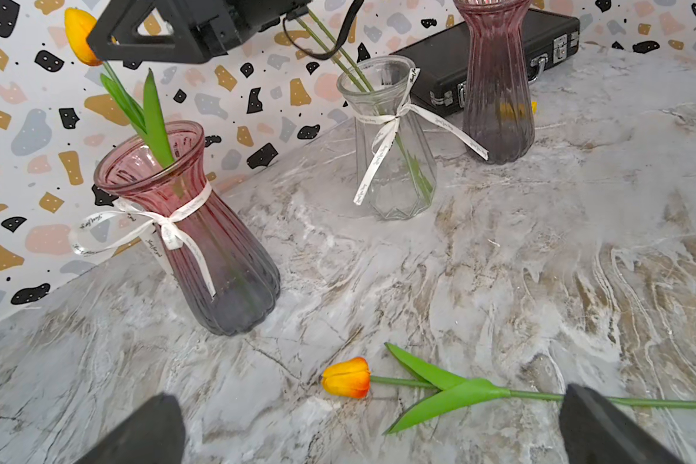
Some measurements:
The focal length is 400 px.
Please say if the orange tulip at [345, 379] is on the left or right of the tool.
left
The orange tulip at [345, 379]: how far in front of the fingers, along the direction the hand points? Roughly is fine.
roughly 18 centimeters
